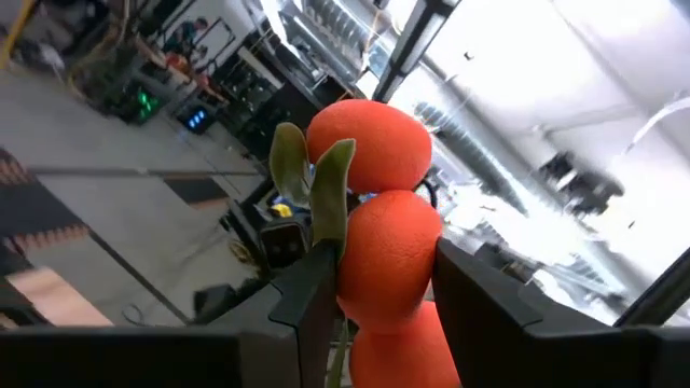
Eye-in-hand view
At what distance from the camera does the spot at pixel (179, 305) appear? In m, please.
2.273 metres.
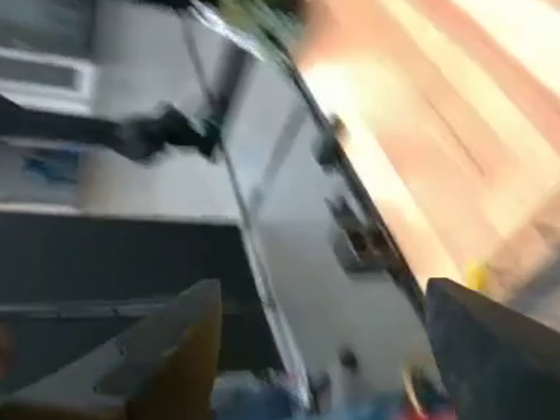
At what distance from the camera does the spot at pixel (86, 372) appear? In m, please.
0.063 metres.
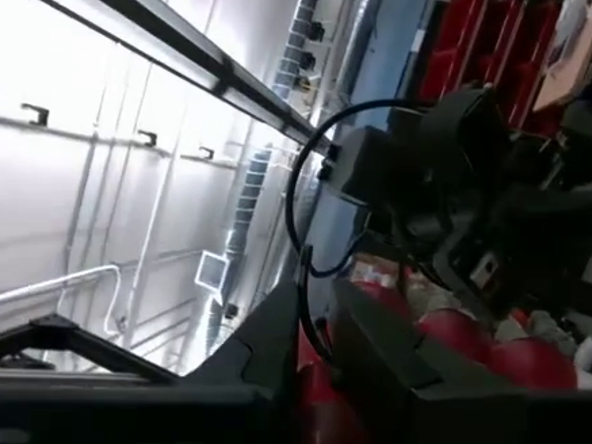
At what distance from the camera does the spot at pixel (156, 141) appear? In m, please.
3.099 metres.
